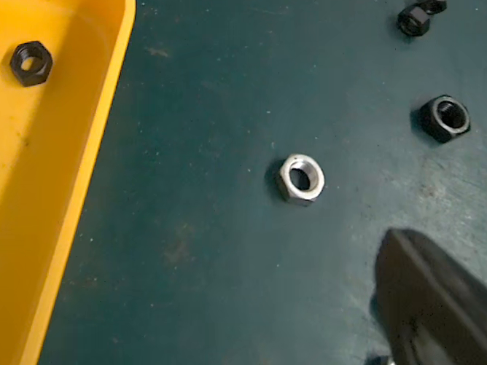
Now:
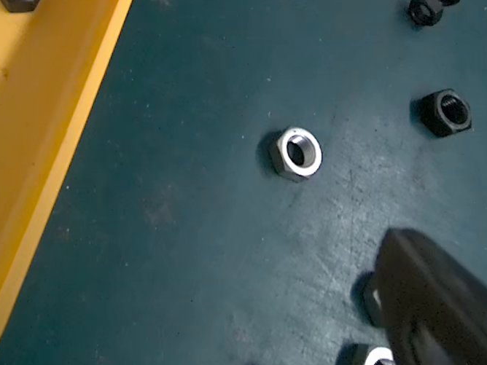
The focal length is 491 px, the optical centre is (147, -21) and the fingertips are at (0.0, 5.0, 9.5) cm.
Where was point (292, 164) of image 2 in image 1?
[297, 190]
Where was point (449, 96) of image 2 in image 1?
[445, 102]
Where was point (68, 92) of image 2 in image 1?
[80, 149]
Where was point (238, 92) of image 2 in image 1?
[240, 129]
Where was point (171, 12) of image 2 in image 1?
[171, 63]
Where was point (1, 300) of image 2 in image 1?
[27, 347]
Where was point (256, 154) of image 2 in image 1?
[263, 185]
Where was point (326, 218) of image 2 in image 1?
[337, 237]
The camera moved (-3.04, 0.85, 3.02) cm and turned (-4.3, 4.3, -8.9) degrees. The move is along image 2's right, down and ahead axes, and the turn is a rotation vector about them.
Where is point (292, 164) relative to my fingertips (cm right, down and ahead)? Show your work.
Same point in image 1: (297, 190)
Lens distortion: small
Corrected for the turn = (297, 190) rotated by (4.3, -4.3, 8.9) degrees = (224, 161)
Disparity in x = 224 − 292 = -68 px
Pixels from centre = 224 − 147 = 77 px
Depth = (focal length × move right − pixels from centre × move ahead) ÷ disparity = (491 × (-3.04) − 77 × 3.02) ÷ (-68) = (-1492.64 − 232.54) ÷ (-68) = -1725.18 ÷ (-68) = 25.4 cm
Right of the camera ≈ 7.5 cm
Down from the camera ≈ 9.0 cm
From the fingertips = (right, down, depth) − fingertips = (7.5, 9.0, 25.4) − (0.0, 5.0, 9.5) = (7.5, 4.0, 15.9) cm
If I closed now, would that point be between the fingertips? no
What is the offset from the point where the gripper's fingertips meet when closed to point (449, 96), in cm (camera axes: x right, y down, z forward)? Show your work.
Same point in image 1: (445, 102)
Lens distortion: small
Corrected for the turn = (445, 102) rotated by (4.3, -4.3, 8.9) degrees = (374, 99)
Disparity in x = 374 − 449 = -75 px
Pixels from centre = 374 − 147 = 227 px
Depth = (focal length × move right − pixels from centre × move ahead) ÷ disparity = (491 × (-3.04) − 227 × 3.02) ÷ (-75) = (-1492.64 − 685.54) ÷ (-75) = -2178.18 ÷ (-75) = 29.0 cm
Right of the camera ≈ 17.8 cm
Down from the camera ≈ 6.5 cm
From the fingertips = (right, down, depth) − fingertips = (17.8, 6.5, 29.0) − (0.0, 5.0, 9.5) = (17.8, 1.5, 19.5) cm
If I closed now, would that point be between the fingertips? no
